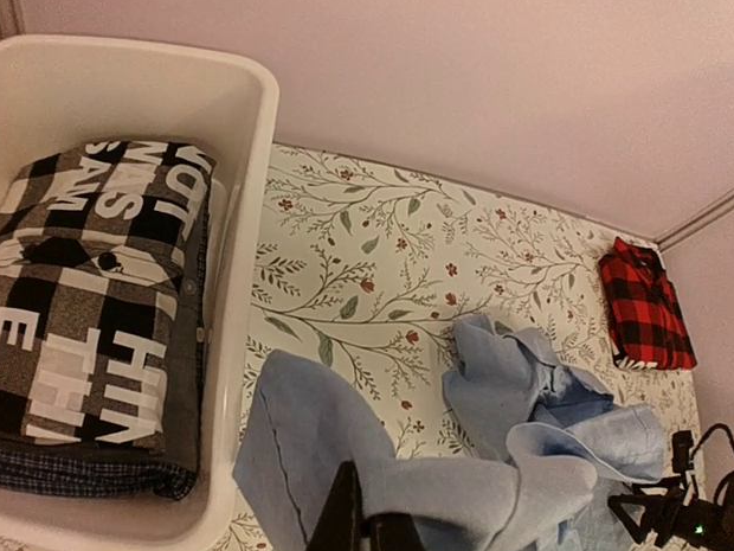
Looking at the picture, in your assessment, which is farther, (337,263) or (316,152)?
(316,152)

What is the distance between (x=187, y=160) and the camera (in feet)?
0.983

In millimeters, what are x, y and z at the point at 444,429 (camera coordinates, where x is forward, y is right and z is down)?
(401, 82, 163)

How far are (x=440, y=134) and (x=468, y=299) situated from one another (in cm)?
20.9

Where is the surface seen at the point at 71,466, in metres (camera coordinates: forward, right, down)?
(0.179, -0.177, 0.115)

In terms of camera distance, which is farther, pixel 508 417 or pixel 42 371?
pixel 508 417

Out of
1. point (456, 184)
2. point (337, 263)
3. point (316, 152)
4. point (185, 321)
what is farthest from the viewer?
point (456, 184)

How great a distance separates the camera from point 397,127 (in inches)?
18.69

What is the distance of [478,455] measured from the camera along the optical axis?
396 mm

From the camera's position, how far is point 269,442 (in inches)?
4.66

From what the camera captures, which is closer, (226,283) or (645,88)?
(226,283)

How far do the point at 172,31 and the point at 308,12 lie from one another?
0.137 meters

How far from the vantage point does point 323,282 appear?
0.419 meters

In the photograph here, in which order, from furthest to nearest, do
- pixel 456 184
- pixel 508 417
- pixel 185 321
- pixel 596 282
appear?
pixel 596 282 → pixel 456 184 → pixel 508 417 → pixel 185 321

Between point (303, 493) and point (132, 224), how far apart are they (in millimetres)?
228

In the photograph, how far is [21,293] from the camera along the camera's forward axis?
194mm

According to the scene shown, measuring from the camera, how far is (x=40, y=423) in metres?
0.170

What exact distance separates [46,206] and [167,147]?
0.371ft

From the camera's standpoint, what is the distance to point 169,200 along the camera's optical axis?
0.893 feet

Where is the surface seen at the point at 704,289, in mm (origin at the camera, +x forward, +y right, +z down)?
(669, 739, 33)

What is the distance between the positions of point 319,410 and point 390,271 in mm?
344

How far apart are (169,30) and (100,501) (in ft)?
1.325

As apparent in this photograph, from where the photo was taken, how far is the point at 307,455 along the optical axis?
0.111m
